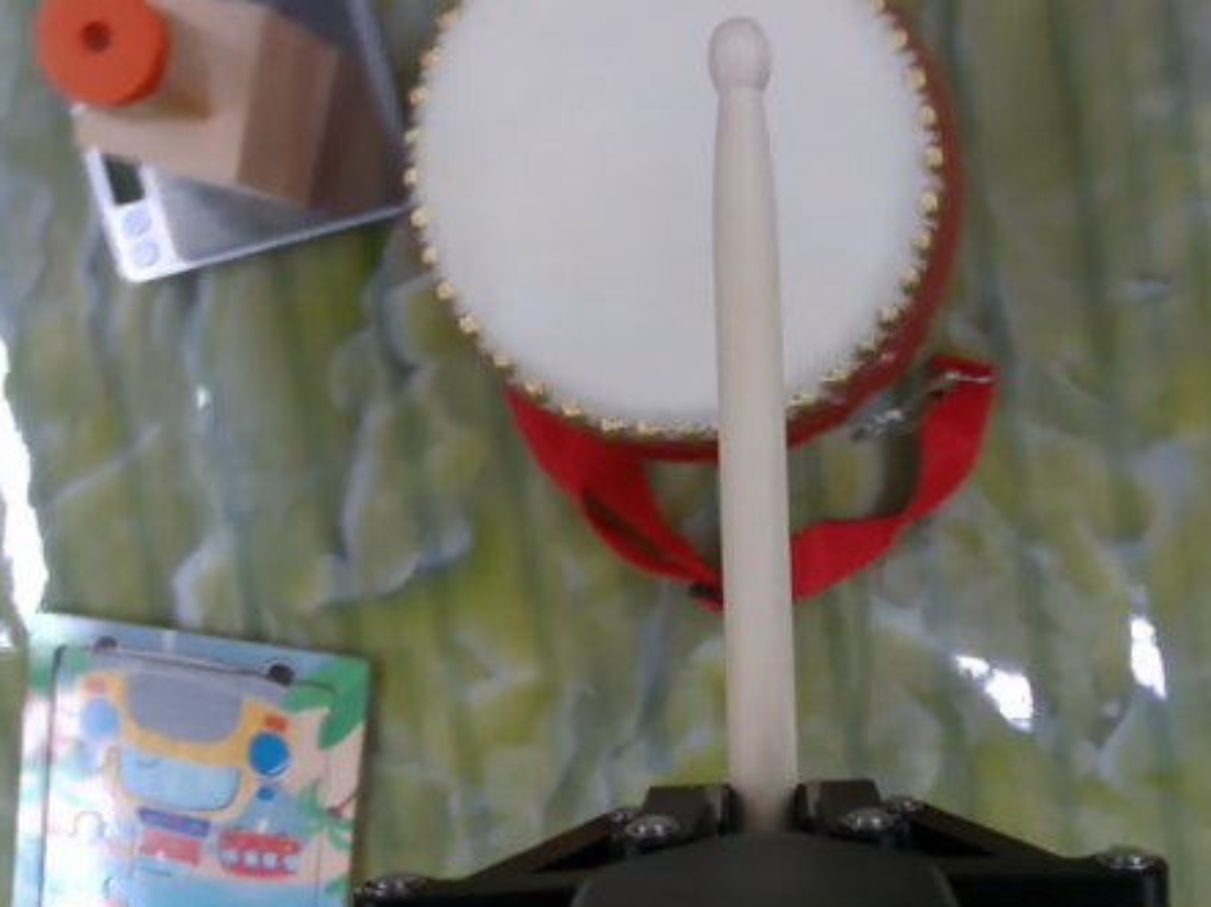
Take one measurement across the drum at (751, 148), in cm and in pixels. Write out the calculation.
Physical size ≈ 16.4 cm
Endpoints: (464, 328), (917, 45)
Size in the image = √((917 - 464)² + (328 - 45)²) = 534 px
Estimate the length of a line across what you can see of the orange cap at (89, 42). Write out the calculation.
Physical size ≈ 4.3 cm
Endpoints: (36, 42), (168, 42)
Size in the image = 168 - 36 = 132 px
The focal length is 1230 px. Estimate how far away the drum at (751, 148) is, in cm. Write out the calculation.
Depth = focal length × physical size / size in the image = 1230 × 16.4 / 534 = 37.8 cm
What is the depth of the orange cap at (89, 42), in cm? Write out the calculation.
Depth = focal length × physical size / size in the image = 1230 × 4.3 / 132 = 40.1 cm
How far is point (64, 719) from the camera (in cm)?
53.0
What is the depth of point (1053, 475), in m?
0.48
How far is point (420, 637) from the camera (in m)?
0.52
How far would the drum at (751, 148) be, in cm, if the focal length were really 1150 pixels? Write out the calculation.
Depth = focal length × physical size / size in the image = 1150 × 16.4 / 534 = 35.3 cm
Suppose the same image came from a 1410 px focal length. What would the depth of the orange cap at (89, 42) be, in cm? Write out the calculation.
Depth = focal length × physical size / size in the image = 1410 × 4.3 / 132 = 45.9 cm
